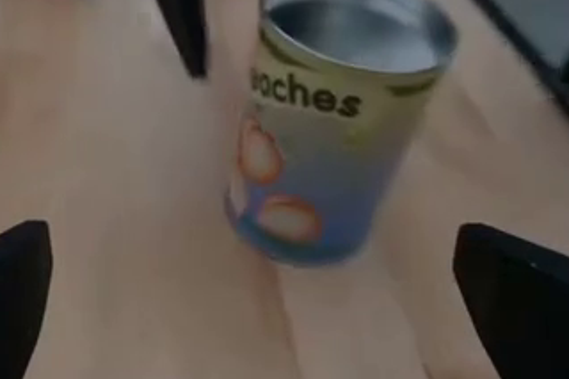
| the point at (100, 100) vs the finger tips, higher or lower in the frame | higher |
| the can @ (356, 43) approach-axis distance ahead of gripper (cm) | 9.2 |
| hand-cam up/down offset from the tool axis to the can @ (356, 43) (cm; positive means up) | +2.5 |
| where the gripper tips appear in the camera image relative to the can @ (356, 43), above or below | below |
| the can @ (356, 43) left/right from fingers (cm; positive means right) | +3.7 |
